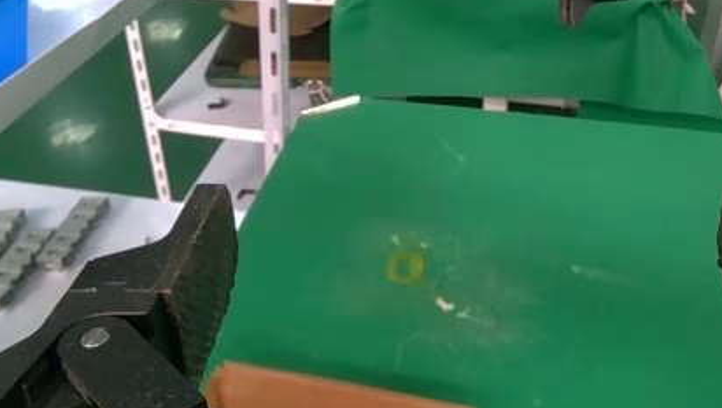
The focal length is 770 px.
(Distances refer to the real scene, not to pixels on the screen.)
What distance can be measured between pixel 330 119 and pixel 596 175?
298 mm

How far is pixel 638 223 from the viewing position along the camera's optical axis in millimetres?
721

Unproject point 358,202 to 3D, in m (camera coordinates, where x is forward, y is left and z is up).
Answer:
(0.744, 0.001, 0.002)

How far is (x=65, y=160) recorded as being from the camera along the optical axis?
2235 millimetres

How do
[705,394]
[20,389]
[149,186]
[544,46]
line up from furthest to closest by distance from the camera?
[149,186], [544,46], [705,394], [20,389]

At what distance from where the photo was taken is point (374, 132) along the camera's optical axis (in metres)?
0.842

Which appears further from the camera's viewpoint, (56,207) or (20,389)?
(56,207)

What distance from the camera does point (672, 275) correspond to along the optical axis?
0.663 meters

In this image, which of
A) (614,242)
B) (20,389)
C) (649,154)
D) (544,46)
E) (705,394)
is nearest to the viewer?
(20,389)

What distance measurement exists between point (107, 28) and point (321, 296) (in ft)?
0.950

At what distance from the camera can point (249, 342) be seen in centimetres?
60.5

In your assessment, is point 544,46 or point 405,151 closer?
point 405,151

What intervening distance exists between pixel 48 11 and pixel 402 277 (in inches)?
13.94

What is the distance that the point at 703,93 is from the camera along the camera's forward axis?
48.50 inches

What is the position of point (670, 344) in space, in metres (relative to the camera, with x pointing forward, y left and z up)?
(0.601, -0.248, -0.113)

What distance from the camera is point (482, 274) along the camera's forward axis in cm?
66.6

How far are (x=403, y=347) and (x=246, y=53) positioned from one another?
1.464 m

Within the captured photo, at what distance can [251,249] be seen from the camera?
0.689 meters

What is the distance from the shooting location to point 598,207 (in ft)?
2.427

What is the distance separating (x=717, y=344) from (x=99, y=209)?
0.673m

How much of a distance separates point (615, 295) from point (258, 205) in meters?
0.337

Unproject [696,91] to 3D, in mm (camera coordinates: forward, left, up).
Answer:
(1233, -565, 188)

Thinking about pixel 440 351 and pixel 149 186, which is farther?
pixel 149 186
